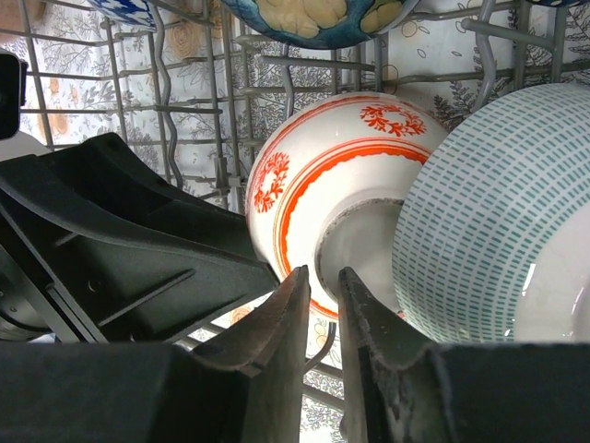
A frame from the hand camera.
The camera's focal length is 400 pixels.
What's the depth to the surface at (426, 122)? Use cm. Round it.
16 cm.
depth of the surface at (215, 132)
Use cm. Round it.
31 cm.
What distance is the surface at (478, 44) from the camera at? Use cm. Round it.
18 cm.
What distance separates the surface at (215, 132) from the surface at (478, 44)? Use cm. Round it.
20 cm.
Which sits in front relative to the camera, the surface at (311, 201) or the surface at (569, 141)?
The surface at (569, 141).
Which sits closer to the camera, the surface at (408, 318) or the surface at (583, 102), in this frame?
The surface at (583, 102).
